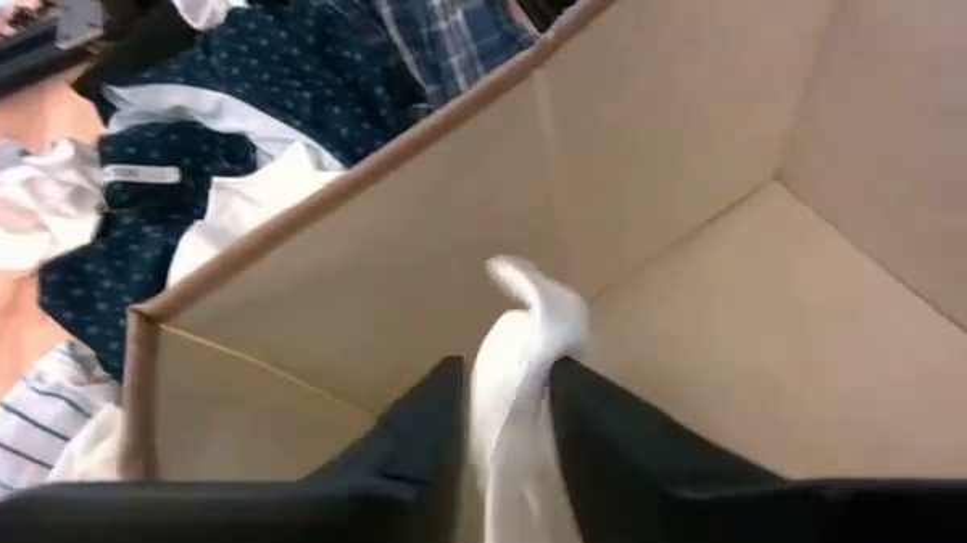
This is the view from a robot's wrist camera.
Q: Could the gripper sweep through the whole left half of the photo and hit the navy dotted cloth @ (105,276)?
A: yes
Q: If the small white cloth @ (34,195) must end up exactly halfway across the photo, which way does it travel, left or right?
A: right
